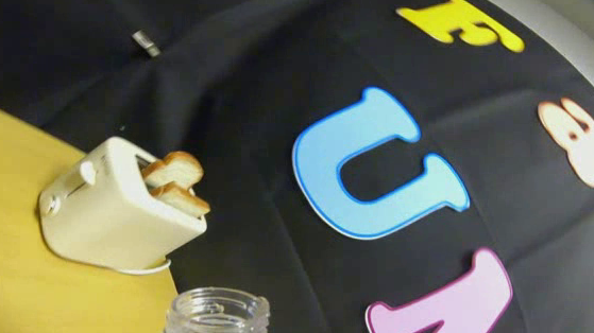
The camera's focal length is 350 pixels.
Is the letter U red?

No, it's blue.

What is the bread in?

The bread slices are in the slots of a toy-like toaster.

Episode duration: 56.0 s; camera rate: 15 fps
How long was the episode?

56.0 s

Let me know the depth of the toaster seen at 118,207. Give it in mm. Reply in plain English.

The camera is separated from the toaster seen at 118,207 by 391mm.

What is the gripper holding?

No gripper is visible, and nothing appears to be held.

